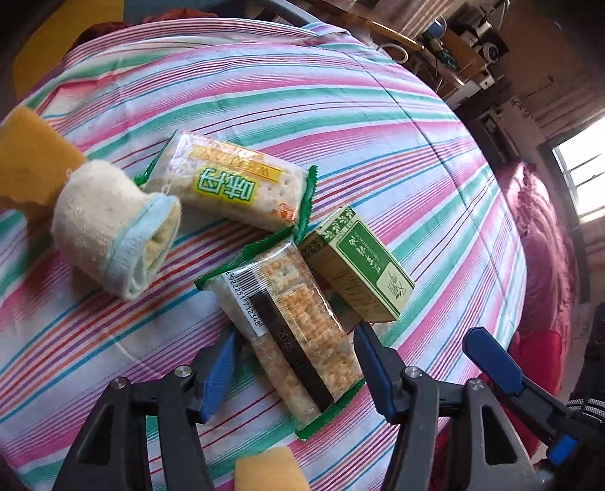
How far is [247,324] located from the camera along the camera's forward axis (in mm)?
107

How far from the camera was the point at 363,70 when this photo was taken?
0.825 feet

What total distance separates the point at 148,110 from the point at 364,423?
293 millimetres

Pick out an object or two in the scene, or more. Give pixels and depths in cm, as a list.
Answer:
- striped cloth (378,125): 21.7 cm

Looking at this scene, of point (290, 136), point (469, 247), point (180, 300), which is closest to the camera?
point (180, 300)

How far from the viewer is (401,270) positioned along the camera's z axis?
0.138m

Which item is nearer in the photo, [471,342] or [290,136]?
[471,342]

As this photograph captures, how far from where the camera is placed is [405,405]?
62 mm

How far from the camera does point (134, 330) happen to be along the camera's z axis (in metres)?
0.102

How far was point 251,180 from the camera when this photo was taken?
0.126m

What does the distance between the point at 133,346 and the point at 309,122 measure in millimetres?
214

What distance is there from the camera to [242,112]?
6.21 inches

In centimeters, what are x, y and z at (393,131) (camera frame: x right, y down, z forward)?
(11.3, -15.6, 22.4)

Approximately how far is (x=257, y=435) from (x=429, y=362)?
15.0 cm

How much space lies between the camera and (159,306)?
0.365 feet

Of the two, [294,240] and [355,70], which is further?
[355,70]

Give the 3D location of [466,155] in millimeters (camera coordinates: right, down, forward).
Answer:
(309, -199, 307)

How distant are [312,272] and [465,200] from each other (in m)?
0.266
